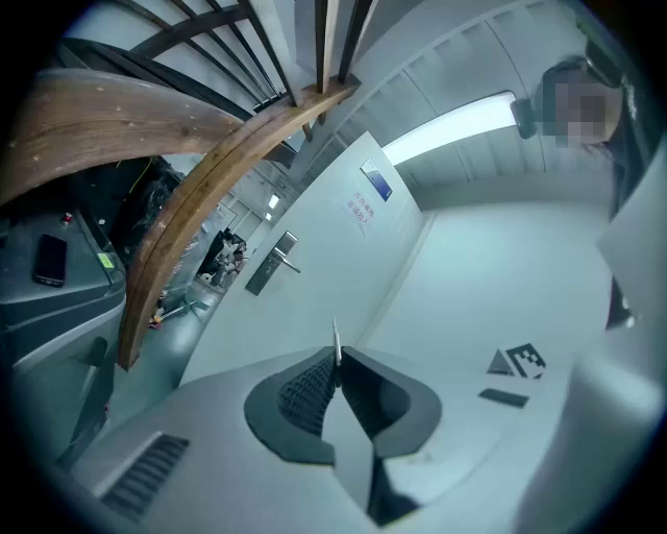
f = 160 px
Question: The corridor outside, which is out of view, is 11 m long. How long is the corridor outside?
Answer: The corridor outside is 11 m long.

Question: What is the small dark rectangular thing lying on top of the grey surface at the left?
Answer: It looks like a black smartphone.

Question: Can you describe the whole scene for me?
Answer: A wide fisheye view shows a pale door standing ajar, with a metal lever handle and a paper notice with reddish writing on it. Curved wooden beams sweep across the upper left, and a cluttered area is visible beyond the door. A person with a blurred face is at the upper right, near a bright ceiling light.

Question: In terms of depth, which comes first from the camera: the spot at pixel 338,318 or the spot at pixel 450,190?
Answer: The spot at pixel 338,318.

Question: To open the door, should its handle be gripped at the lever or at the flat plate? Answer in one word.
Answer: Lever

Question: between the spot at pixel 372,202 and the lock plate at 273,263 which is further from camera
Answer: The spot at pixel 372,202.

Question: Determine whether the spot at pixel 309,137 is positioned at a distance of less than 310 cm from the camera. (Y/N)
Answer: Y.

